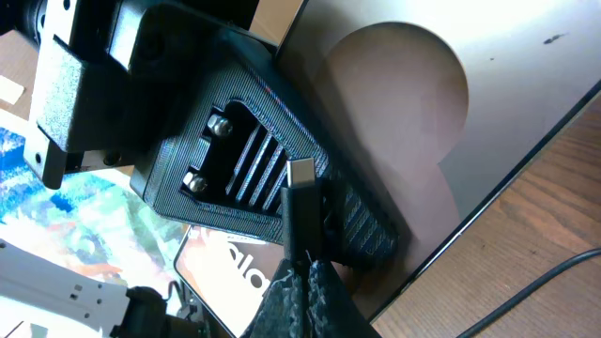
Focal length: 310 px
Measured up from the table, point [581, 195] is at 0.0 cm.
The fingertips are 23.2 cm off the table.
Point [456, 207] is 22.3 cm above the table.
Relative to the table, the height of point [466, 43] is 24.8 cm.
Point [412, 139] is 23.7 cm above the table.
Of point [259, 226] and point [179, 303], point [179, 303] is lower.
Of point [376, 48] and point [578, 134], point [376, 48] is higher.
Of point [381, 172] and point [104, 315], point [381, 172] is higher.
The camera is 29.6 cm above the table.
